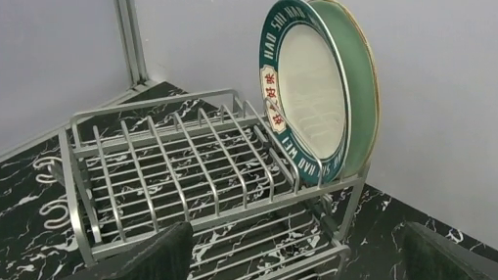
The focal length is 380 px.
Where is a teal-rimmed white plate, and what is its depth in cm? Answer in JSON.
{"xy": [301, 70], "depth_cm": 42.5}
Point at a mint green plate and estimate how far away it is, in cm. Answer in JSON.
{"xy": [351, 43], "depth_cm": 35.0}
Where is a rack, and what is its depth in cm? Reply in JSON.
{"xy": [127, 182], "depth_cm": 64.6}
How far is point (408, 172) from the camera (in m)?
0.68
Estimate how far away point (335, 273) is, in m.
0.59
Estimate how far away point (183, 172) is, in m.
0.70
